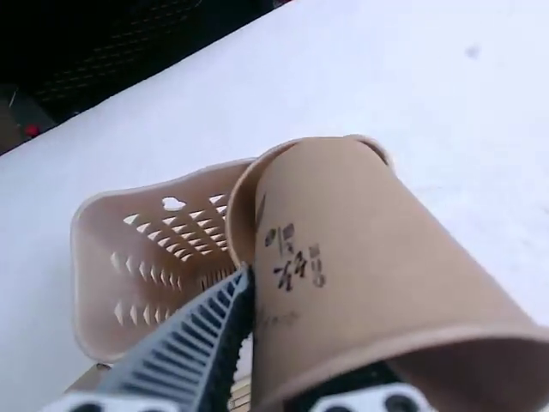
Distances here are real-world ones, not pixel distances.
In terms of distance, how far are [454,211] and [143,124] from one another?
29.3cm

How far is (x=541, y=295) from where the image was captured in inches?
11.64

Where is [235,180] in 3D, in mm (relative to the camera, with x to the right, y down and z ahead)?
(-20, -13, 201)

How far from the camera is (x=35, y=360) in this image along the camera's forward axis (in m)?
0.315

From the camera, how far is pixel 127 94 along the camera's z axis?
1.275 feet

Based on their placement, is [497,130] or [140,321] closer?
[140,321]

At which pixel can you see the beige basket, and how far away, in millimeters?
(138, 267), 232 millimeters

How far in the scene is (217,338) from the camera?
98 mm

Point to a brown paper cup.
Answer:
(360, 249)

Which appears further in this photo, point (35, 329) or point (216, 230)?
point (35, 329)

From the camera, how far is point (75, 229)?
0.190 metres

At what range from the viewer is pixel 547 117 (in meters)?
0.340

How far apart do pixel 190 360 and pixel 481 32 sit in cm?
41.1

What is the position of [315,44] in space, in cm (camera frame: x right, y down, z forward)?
(4.1, -16.1, 38.7)

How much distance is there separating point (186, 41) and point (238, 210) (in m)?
0.509

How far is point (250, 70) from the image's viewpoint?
38.4cm

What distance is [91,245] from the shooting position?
19.8 cm

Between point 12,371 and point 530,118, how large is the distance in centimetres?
48.7

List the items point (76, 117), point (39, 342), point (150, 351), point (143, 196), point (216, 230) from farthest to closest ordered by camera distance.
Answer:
point (76, 117), point (39, 342), point (216, 230), point (143, 196), point (150, 351)
